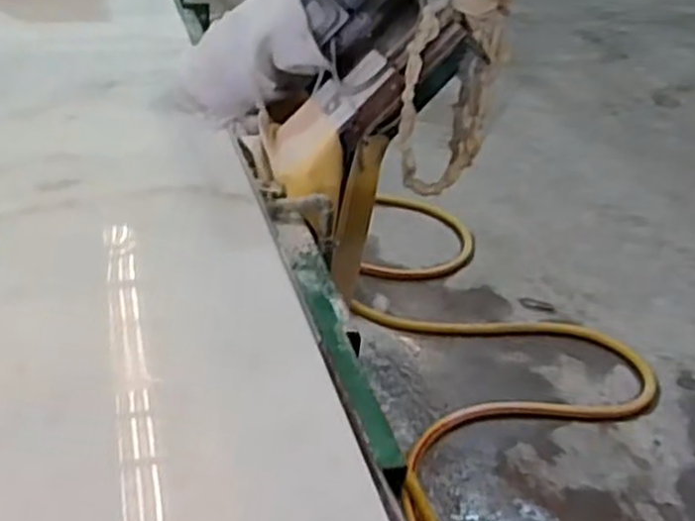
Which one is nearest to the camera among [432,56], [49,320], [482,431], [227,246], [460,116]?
[49,320]

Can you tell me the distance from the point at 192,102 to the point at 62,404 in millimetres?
840

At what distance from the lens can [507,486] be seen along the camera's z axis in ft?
6.010

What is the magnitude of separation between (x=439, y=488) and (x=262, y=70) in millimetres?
1019

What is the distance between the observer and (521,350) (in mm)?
2249

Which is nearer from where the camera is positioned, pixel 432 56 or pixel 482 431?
pixel 432 56

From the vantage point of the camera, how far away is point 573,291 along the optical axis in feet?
8.266

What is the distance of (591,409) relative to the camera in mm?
2022

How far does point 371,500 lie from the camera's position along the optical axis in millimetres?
785

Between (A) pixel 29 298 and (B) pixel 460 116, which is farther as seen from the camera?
(B) pixel 460 116

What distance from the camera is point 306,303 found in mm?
1030

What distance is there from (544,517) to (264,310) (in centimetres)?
98.1

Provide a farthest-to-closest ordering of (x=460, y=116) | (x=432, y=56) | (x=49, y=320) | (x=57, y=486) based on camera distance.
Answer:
(x=460, y=116)
(x=432, y=56)
(x=49, y=320)
(x=57, y=486)

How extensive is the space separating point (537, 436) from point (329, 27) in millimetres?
1113

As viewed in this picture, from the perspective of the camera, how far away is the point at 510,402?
204.7 centimetres

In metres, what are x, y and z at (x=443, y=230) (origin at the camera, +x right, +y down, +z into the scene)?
(0.313, -0.104, 2.609)

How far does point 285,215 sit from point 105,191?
30.9cm

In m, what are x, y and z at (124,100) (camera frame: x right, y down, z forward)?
(-0.467, -0.334, 1.582)

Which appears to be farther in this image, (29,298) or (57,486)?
(29,298)

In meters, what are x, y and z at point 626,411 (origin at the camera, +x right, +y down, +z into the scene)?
(0.700, 0.381, 2.030)

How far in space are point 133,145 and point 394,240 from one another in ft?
4.375

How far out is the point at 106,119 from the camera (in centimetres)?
147.7

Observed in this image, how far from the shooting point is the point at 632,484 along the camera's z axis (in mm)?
1873
